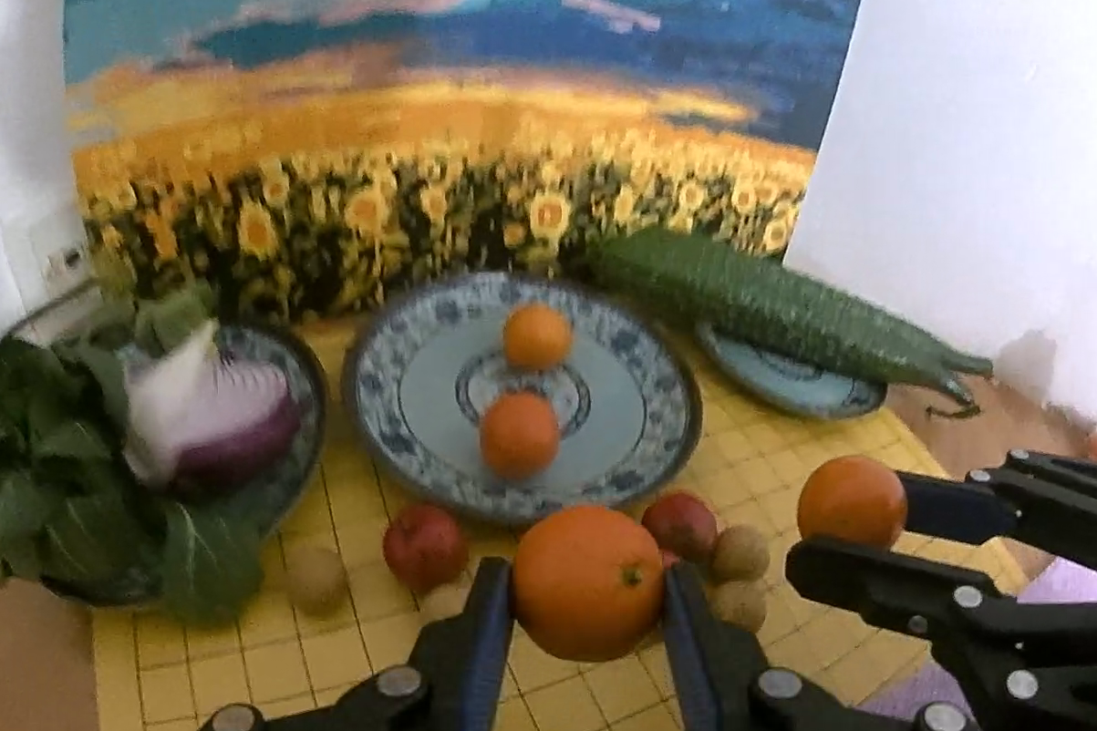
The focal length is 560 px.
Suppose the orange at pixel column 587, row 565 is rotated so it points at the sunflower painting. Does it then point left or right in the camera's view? left
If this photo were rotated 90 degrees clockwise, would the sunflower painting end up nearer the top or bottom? top
